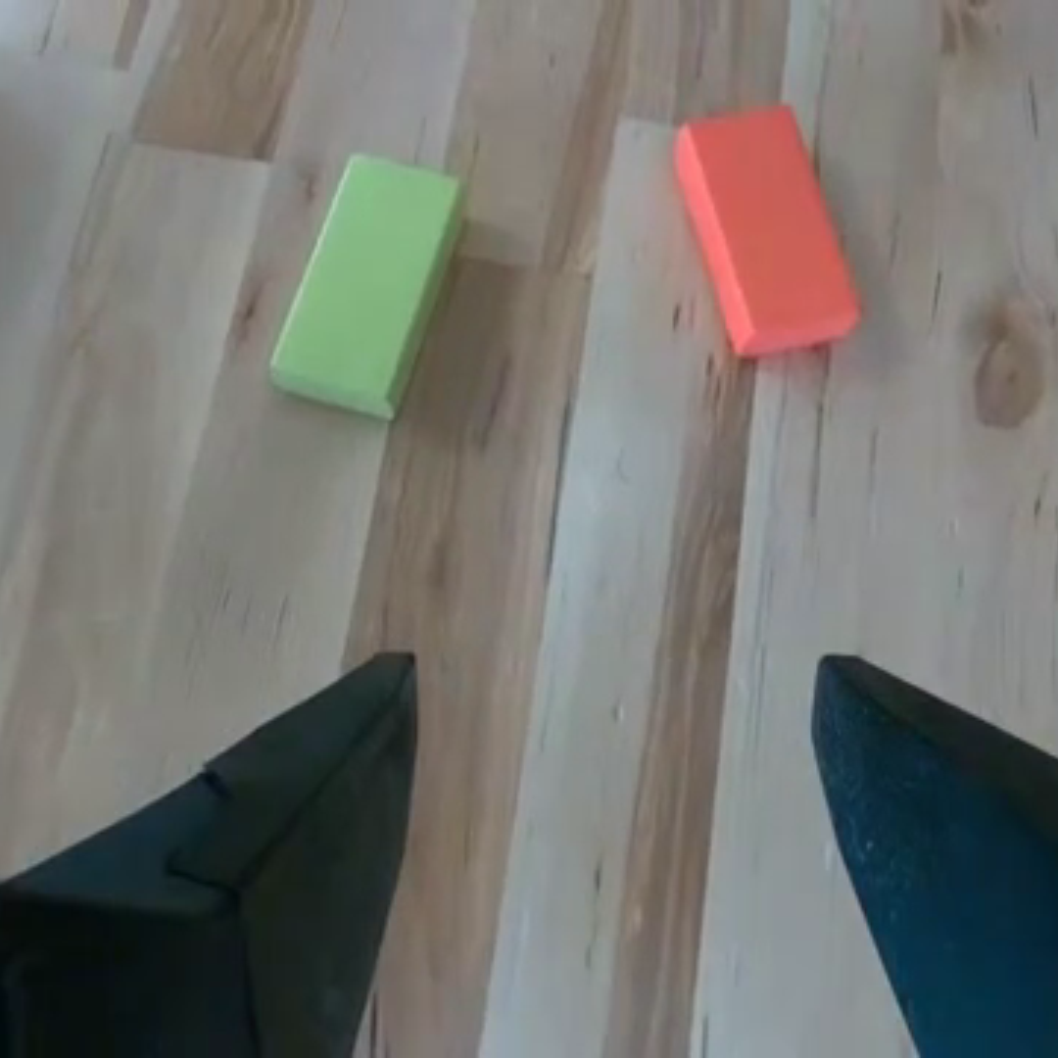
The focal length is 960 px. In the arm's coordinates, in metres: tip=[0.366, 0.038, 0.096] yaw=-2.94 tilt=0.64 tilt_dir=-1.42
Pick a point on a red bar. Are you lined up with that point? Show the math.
Red bar: at (768, 227)
Spot straight below the gripper: (575, 760)
Offset right in the picture: about 0.048 m
Offset up in the picture: about 0.126 m
Picture right, in the arm's axes = (cos(yaw), sin(yaw)) = (cos(-2.94), sin(-2.94)) = (-0.980, -0.200)
Picture up, in the arm's axes = (-sin(yaw), cos(yaw)) = (0.200, -0.980)
Move = offset right * picture right + offset up * picture up = 0.048 * (-0.980, -0.200) + 0.126 * (0.200, -0.980) = (-0.022, -0.133) m
Target = tip + move = (0.366, 0.038) + (-0.022, -0.133) = (0.344, -0.095) m
Length of the move = sqrt((-0.022)^2 + (-0.133)^2) = 0.135 m
Lined up (within 0.02 m)? 0.135 >= 0.02, so no
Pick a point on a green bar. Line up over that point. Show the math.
Green bar: at (368, 242)
Spot straight below the gripper: (575, 760)
Offset right in the picture: about -0.049 m
Offset up in the picture: about 0.119 m
Picture right, in the arm's axes = (cos(yaw), sin(yaw)) = (cos(-2.94), sin(-2.94)) = (-0.980, -0.200)
Picture up, in the arm's axes = (-sin(yaw), cos(yaw)) = (0.200, -0.980)
Move = offset right * picture right + offset up * picture up = -0.049 * (-0.980, -0.200) + 0.119 * (0.200, -0.980) = (0.072, -0.107) m
Target = tip + move = (0.366, 0.038) + (0.072, -0.107) = (0.438, -0.069) m
Length of the move = sqrt(0.072^2 + (-0.107)^2) = 0.129 m
Lined up before the move (within 0.02 m)? 0.129 >= 0.02, so no
